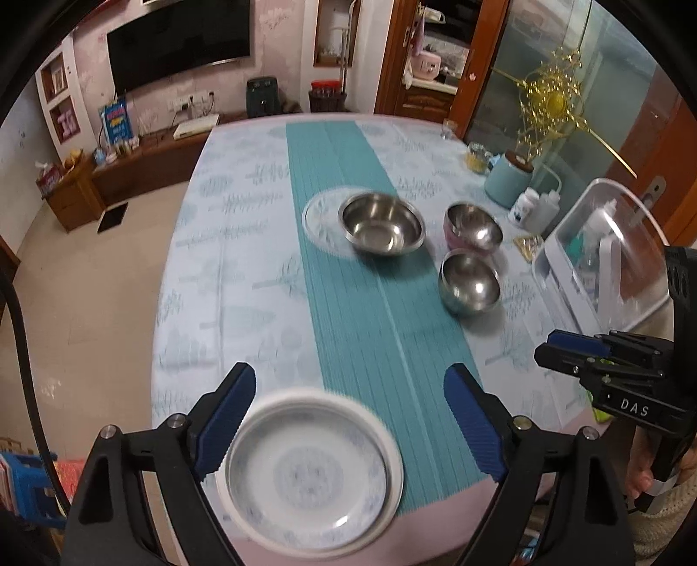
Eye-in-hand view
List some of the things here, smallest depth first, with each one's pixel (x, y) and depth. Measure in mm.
white plate: [309, 473], 264 mm
small stainless steel bowl: [468, 286], 415 mm
small stainless steel bowl: [466, 225], 480 mm
small stainless steel bowl: [379, 224], 498 mm
white plastic bottle: [547, 208], 502 mm
white plastic bottle: [526, 202], 514 mm
glass jar: [477, 157], 655 mm

